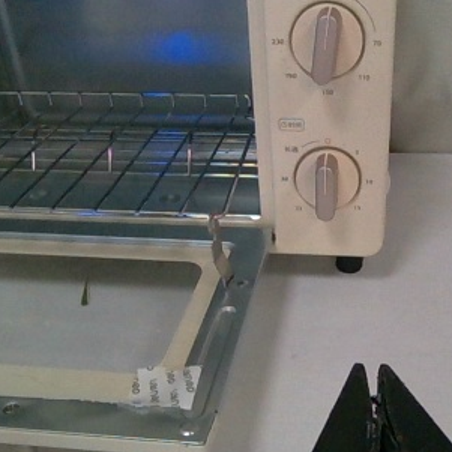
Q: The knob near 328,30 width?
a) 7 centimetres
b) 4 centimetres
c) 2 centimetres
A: b
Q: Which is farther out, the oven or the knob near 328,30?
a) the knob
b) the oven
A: b
